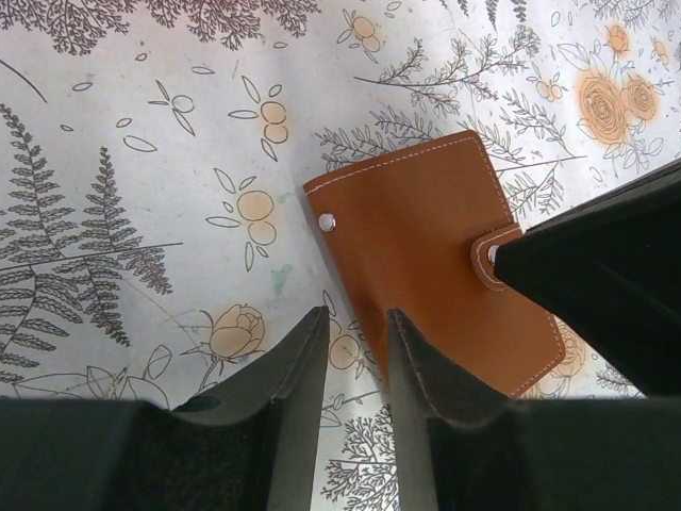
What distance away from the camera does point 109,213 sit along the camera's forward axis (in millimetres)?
143

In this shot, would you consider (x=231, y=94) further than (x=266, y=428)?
Yes

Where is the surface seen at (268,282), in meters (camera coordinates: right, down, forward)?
(-0.024, 0.009, 0.159)

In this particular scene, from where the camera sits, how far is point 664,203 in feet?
0.308

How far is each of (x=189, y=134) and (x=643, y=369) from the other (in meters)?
0.152

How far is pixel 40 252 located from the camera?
0.134 m

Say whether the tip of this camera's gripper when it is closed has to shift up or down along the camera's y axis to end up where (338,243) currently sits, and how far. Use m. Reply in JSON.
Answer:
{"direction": "up", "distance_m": 0.025}

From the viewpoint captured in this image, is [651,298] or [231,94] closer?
[651,298]

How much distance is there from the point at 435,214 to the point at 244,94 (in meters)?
0.082

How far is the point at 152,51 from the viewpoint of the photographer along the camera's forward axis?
0.514ft

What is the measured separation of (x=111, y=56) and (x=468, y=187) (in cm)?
13.4

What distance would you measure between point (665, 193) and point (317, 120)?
12.1 centimetres

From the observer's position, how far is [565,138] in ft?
0.772

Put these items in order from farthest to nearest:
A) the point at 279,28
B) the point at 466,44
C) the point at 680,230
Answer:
the point at 466,44 > the point at 279,28 > the point at 680,230

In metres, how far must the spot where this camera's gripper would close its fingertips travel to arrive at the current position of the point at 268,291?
0.033

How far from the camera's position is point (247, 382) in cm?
8.6

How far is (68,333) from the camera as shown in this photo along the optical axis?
0.133 meters

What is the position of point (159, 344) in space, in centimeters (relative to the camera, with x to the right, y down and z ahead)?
(-5.5, 2.7, 14.2)

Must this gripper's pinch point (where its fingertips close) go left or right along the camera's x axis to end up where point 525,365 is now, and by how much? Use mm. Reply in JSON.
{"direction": "right", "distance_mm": 67}

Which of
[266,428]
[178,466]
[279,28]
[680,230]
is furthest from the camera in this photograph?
[279,28]

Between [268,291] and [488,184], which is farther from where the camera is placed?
[488,184]

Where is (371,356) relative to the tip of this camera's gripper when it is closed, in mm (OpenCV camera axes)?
(6, 17, 19)

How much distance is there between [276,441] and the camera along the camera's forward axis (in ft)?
0.212

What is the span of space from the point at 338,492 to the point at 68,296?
0.106m

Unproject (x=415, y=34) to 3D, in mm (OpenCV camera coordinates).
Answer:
(34, -100, 205)

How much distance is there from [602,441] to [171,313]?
13.4 centimetres

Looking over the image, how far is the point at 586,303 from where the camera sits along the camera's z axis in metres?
0.124
